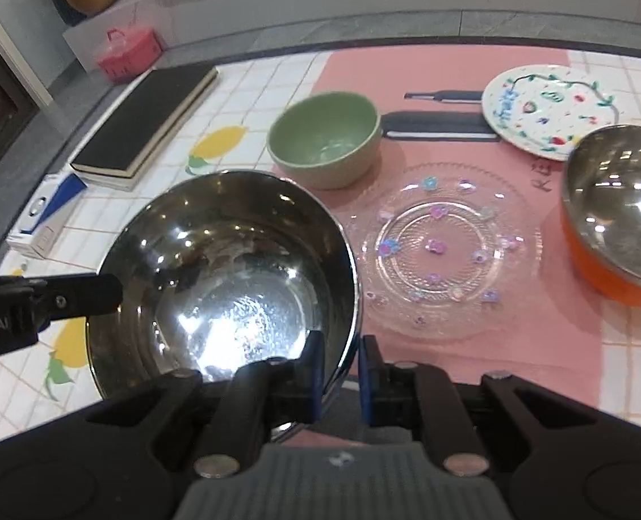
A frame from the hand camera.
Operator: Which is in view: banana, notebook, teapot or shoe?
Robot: Notebook
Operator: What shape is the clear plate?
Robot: Round
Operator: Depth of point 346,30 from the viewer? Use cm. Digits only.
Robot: 132.7
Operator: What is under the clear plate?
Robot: A pink mat
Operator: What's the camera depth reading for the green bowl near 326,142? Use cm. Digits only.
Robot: 37.5
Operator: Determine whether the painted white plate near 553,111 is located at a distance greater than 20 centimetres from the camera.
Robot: yes
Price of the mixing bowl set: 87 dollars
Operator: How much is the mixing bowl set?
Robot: 87 dollars
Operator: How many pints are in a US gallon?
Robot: There are 8 pints in a US gallon.
